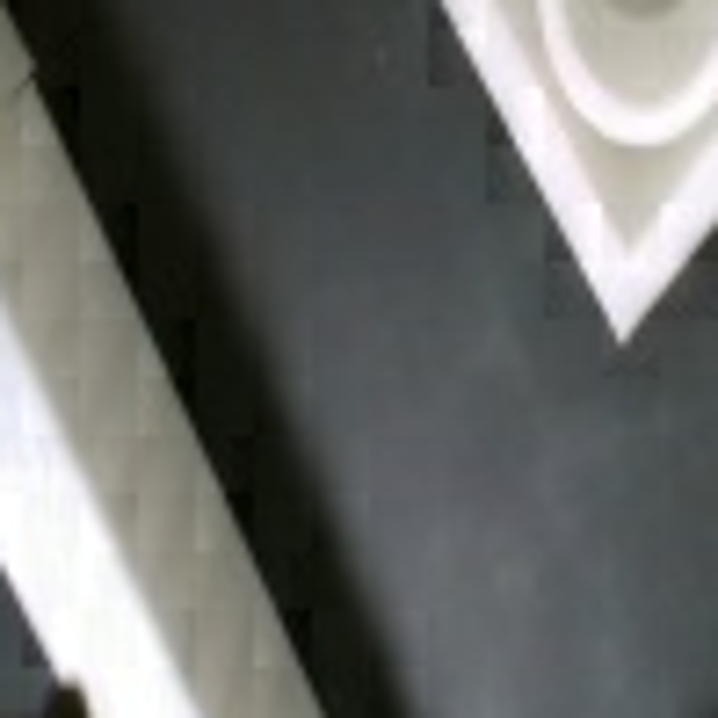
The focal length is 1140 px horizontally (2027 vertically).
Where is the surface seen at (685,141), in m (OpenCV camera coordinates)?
(0.049, -0.018, 0.167)

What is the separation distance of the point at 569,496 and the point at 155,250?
8.1cm

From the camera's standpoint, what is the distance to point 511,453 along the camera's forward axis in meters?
0.212

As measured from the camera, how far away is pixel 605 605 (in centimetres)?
21.8

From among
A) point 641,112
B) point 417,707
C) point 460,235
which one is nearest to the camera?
point 641,112

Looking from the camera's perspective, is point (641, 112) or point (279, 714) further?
point (279, 714)

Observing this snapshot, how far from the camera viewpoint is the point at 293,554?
227 millimetres

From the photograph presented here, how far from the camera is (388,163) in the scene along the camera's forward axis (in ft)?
0.667

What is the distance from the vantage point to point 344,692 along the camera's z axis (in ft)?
0.768

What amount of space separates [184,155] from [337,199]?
2.9 cm

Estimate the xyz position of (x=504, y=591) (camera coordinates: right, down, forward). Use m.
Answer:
(0.028, 0.025, 0.221)

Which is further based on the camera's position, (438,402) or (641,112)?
(438,402)

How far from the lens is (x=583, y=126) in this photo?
0.558 feet

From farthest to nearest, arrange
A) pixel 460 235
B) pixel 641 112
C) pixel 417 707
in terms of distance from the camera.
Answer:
pixel 417 707
pixel 460 235
pixel 641 112

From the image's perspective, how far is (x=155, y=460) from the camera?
0.711 ft

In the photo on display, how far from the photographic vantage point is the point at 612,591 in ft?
0.711

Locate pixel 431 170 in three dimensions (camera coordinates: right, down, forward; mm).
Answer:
(13, -19, 202)

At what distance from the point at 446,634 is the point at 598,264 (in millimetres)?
70

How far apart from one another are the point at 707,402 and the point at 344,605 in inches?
2.89

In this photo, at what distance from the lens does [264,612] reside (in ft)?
0.750

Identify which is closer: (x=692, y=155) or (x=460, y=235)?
(x=692, y=155)

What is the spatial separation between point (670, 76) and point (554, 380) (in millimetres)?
49
